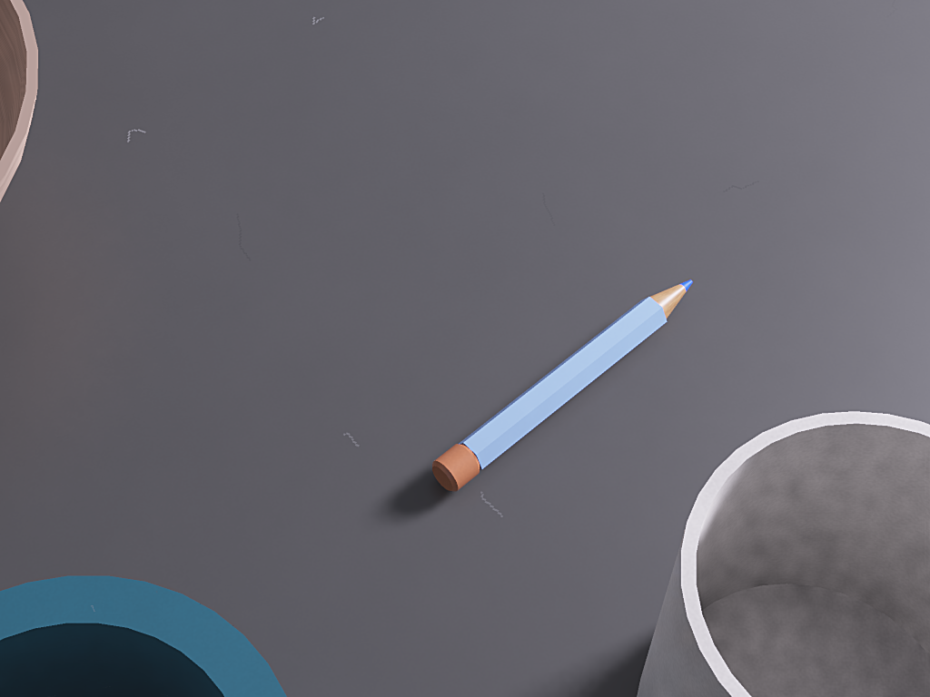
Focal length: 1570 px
**What's the camera depth reading for the spot at pixel (476, 241) (cm)? A rough figure will do. Spell it out.**
Forty-six centimetres.

**In terms of distance from the camera, does the spot at pixel (149, 594) exceed the spot at pixel (364, 207)?**
No.

**Find the distance between the pencil at (554, 389) and the camera. Answer in cm. A rough figure will do. Spell it out.**
Forty-two centimetres.

